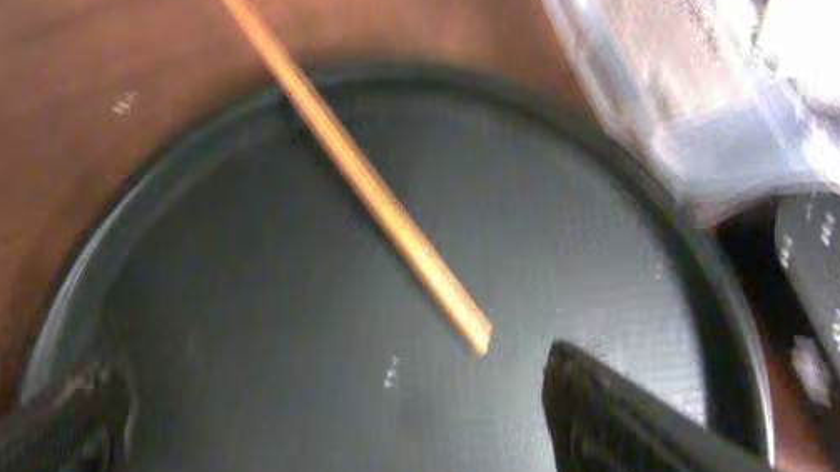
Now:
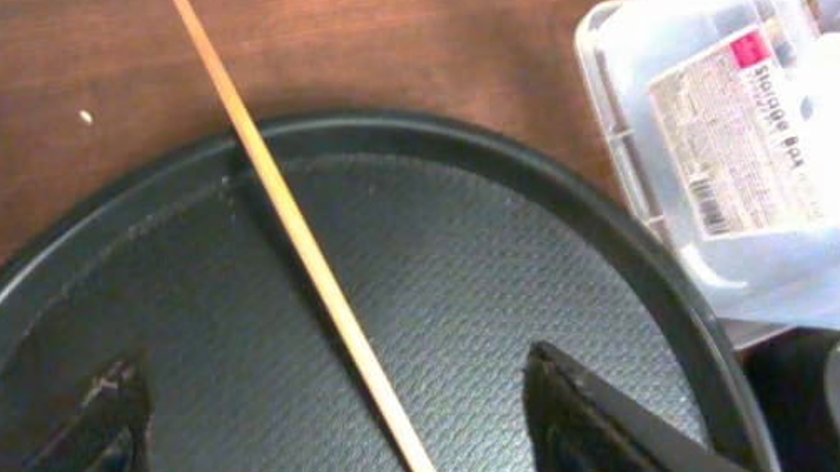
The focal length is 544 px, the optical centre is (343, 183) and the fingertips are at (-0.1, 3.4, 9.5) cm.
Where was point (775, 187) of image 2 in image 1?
[705, 78]
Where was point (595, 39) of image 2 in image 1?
out of view
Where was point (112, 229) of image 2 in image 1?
[161, 190]
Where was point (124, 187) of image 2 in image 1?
[159, 158]
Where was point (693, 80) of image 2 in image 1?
out of view
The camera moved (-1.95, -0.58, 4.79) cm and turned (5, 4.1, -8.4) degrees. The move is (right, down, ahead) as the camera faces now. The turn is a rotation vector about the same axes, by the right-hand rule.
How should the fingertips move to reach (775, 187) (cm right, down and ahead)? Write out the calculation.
Same point in image 1: (705, 78)
Lens distortion: small
Without the rotation = (705, 78) rotated by (-5, -4.1, 8.4) degrees = (656, 178)
Shift in x = 656 - 775 = -119 px
Pixels from centre = 656 - 343 = 313 px
Depth = (focal length * move right - pixels from centre * move ahead) / shift = (544 * (-1.95) - 313 * 4.79) / (-119) = (-1060.8 - 1499.27) / (-119) = -2560.07 / (-119) = 21.5 cm
Right of the camera ~ 17.3 cm
Down from the camera ~ 0.2 cm
From the fingertips = (right, down, depth) - fingertips = (17.3, 0.2, 21.5) - (-0.1, 3.4, 9.5) = (17.4, -3.2, 12.0) cm
Is that point where the fingertips would close? no
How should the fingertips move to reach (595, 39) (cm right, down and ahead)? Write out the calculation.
Same point in image 1: out of view, so can't triangulate
Estimated depth ~ 28.8 cm
Right of the camera = (x - centre x) * depth / focal length = (595 - 343) * 28.8 / 544 = 13.3 cm
Down from the camera = (y - centre y) * depth / focal length = (39 - 183) * 28.8 / 544 = -7.6 cm
From the fingertips = (right, down, depth) - fingertips = (13.3, -7.6, 28.8) - (-0.1, 3.4, 9.5) = (13.4, -11.0, 19.3) cm
Is that point where the fingertips would close? no
